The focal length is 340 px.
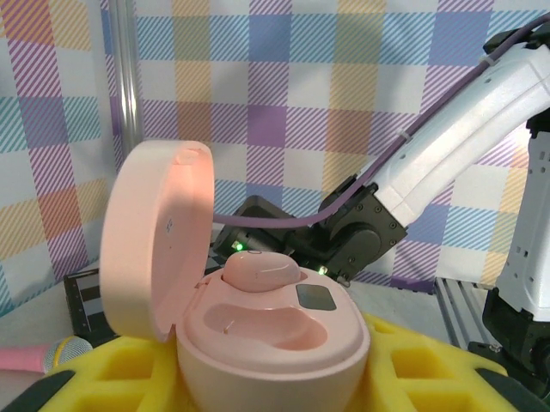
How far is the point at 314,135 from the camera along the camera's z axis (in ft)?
2.355

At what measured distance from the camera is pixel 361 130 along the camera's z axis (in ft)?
2.262

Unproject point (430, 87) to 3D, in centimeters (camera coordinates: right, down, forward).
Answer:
(30.4, -22.7, 63.2)

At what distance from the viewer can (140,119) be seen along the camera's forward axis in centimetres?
81.5

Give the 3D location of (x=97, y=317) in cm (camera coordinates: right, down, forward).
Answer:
(-25.4, 16.2, 49.2)

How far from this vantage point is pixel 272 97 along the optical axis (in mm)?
719

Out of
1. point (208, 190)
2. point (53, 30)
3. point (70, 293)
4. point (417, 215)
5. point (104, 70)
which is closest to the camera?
point (208, 190)

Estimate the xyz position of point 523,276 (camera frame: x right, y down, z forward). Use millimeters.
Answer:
(273, 75, 359)

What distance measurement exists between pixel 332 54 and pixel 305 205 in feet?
1.048

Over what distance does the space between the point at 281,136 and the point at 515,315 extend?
522mm

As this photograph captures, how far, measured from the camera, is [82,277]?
593 mm

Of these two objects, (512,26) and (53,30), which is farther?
(53,30)

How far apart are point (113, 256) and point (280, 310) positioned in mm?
36

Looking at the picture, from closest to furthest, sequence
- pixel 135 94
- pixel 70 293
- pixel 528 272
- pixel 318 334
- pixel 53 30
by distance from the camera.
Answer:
1. pixel 318 334
2. pixel 528 272
3. pixel 70 293
4. pixel 53 30
5. pixel 135 94

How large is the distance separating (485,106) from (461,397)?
0.296m

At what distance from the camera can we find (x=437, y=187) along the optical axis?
0.303m

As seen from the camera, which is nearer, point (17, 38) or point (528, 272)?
point (528, 272)

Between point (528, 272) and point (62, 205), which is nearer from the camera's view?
point (528, 272)

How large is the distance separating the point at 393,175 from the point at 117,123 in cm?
70.8

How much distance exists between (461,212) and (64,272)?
0.824 metres

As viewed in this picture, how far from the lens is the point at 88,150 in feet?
2.367

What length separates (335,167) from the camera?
72.6 cm

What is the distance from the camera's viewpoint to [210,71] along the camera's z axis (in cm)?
73.9
